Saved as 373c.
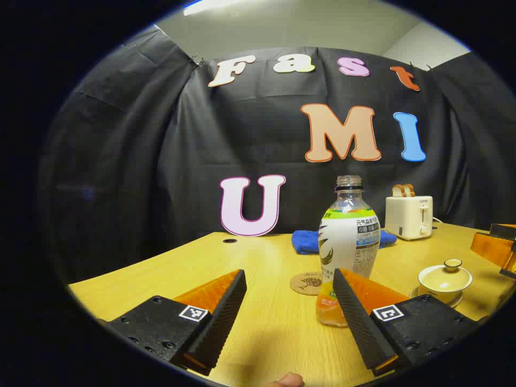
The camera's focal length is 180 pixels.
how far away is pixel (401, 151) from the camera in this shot around 570 millimetres
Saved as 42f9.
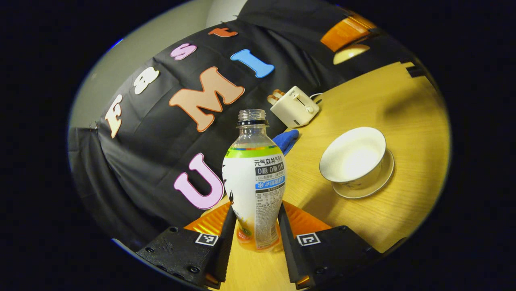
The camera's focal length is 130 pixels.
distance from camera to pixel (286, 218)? around 95 millimetres
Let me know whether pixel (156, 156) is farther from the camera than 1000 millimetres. no
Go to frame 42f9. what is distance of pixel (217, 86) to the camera around 613 millimetres
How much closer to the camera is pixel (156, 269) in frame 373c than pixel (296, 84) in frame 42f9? 329 millimetres
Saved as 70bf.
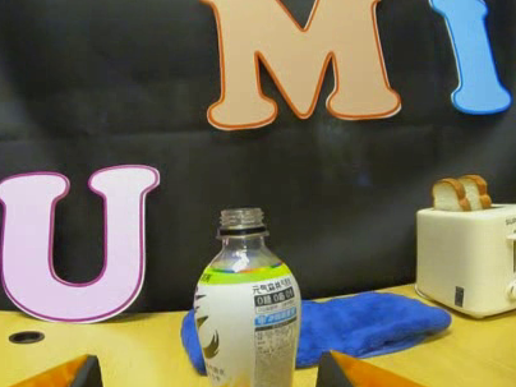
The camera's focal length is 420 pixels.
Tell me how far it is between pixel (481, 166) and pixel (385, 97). around 255 millimetres
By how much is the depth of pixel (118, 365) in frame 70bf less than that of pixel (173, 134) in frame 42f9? 167 millimetres
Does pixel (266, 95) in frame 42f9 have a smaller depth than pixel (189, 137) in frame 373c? yes
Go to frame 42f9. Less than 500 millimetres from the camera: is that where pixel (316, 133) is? yes
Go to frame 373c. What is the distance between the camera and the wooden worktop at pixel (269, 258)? around 423 millimetres
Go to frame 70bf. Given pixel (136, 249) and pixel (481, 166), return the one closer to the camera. pixel (136, 249)
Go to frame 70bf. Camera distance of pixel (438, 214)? around 564 millimetres
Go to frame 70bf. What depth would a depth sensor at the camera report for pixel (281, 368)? around 205 millimetres
